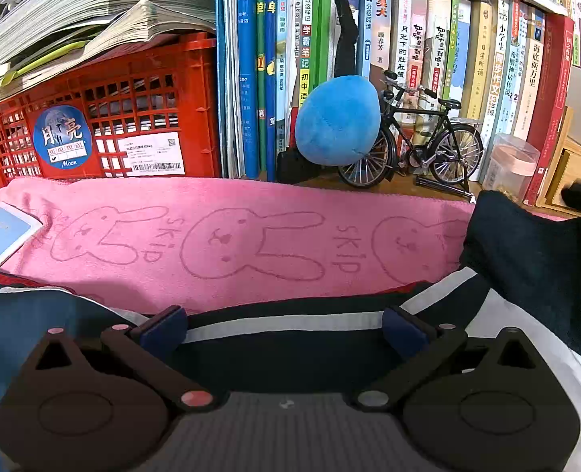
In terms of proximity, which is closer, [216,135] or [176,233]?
[176,233]

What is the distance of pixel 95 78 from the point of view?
19.7 centimetres

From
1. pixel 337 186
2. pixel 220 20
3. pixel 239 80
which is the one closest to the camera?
pixel 220 20

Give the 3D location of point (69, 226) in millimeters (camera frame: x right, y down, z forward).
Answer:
(-189, -9, 207)

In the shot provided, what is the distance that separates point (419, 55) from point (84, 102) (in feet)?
1.041

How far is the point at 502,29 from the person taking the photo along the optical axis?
19.0 centimetres

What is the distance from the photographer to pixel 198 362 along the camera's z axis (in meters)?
0.114

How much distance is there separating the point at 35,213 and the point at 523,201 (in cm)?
52.2

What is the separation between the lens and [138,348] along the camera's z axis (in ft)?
0.246

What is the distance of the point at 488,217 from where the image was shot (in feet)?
0.542

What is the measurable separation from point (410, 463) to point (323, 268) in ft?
0.496

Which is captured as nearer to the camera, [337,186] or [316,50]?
[316,50]

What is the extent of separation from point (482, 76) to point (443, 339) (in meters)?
0.292

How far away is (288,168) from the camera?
26.1cm

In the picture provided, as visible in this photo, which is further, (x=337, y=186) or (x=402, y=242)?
(x=337, y=186)

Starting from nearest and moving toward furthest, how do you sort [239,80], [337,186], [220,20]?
[220,20], [239,80], [337,186]

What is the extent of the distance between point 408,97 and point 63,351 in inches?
11.89

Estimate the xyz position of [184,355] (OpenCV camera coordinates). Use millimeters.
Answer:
(-45, 51, 116)

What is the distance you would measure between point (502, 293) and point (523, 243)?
3.8cm

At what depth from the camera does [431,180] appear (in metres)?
0.273

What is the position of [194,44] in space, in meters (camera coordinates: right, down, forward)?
(-0.071, -0.142, 0.182)

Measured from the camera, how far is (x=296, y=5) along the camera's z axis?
0.608 ft

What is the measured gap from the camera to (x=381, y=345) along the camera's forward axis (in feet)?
0.402
